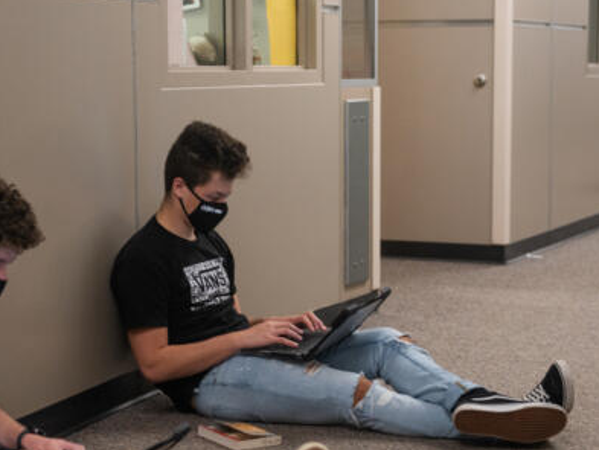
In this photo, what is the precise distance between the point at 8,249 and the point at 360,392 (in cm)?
135

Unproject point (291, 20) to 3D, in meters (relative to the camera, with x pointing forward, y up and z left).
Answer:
(4.67, 0.76, 0.03)

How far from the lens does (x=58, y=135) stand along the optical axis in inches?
131

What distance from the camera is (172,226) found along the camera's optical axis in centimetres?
348

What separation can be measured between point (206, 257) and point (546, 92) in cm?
399

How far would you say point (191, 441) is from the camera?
334cm

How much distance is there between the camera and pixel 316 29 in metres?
4.71

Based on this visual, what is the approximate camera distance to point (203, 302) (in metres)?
3.49

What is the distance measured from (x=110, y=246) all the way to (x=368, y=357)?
2.63 ft

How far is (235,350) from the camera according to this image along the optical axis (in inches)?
134

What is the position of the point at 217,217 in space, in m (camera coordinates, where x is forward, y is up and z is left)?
(3.50, 0.02, 0.23)

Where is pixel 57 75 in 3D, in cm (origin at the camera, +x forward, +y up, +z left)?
(330, 39, 64)

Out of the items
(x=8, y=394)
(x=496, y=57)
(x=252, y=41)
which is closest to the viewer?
(x=8, y=394)

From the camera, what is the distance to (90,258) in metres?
3.48

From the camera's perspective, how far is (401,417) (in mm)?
3351

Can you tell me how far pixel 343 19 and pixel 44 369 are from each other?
2.29 m

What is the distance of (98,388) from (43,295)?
1.37 ft

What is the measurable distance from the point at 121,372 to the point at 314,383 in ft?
2.09

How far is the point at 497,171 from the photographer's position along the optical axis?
6.59 m

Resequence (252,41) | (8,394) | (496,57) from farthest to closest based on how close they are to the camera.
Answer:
(496,57)
(252,41)
(8,394)

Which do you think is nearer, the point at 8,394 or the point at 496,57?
the point at 8,394

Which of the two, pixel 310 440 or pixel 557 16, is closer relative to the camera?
pixel 310 440

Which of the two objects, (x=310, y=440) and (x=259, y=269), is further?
(x=259, y=269)
